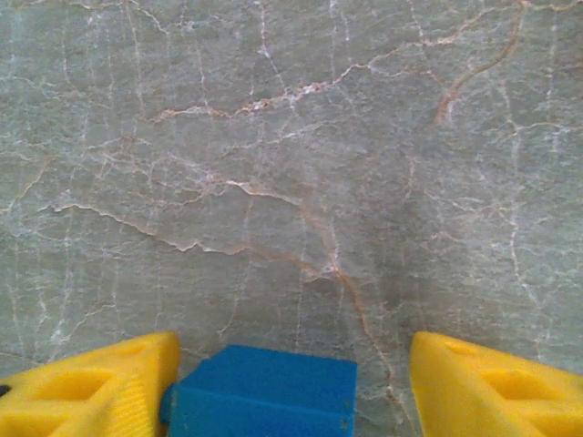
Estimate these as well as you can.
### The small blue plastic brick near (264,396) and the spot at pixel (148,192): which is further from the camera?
The spot at pixel (148,192)

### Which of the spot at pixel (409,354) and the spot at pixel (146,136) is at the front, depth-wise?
The spot at pixel (409,354)

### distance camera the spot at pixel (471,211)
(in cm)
9.5cm

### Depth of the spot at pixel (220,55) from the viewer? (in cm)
11.2cm

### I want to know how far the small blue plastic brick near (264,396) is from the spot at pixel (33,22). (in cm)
15.0cm

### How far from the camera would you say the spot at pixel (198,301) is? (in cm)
10.9cm

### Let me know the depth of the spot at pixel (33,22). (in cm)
12.9cm

